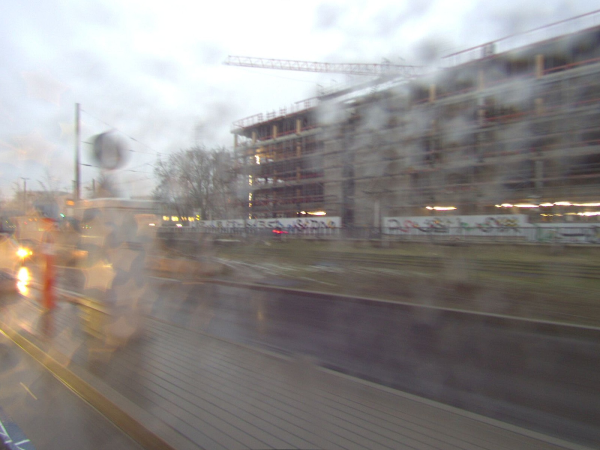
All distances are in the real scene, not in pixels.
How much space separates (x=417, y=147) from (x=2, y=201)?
4966 centimetres

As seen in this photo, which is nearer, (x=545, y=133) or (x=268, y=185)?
(x=545, y=133)

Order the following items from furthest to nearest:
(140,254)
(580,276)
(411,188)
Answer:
(411,188)
(140,254)
(580,276)

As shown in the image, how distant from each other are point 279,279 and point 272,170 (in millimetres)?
53456

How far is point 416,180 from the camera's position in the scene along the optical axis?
48709mm

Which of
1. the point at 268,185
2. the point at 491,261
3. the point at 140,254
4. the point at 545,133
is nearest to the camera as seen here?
the point at 491,261

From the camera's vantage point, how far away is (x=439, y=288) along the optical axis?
8.56 meters

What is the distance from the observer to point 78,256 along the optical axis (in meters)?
20.4

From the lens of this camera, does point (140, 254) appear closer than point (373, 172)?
Yes

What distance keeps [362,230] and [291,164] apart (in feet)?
50.8

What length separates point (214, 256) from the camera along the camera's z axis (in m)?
12.4

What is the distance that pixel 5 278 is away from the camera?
820 cm

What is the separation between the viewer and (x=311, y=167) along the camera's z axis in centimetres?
6137

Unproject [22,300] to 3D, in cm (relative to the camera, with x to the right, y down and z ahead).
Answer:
(-582, 154, 767)

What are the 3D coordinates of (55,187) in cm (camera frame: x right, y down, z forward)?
(-1905, -284, 2855)

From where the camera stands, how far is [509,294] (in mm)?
7910

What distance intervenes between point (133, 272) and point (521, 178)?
36727mm

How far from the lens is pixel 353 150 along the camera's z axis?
5709cm

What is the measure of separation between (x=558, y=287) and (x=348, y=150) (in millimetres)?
48328

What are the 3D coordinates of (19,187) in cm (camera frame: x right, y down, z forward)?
(-2681, -349, 3488)

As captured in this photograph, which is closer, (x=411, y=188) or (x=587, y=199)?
(x=587, y=199)

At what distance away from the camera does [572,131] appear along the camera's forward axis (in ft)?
117

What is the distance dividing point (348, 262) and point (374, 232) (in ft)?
109
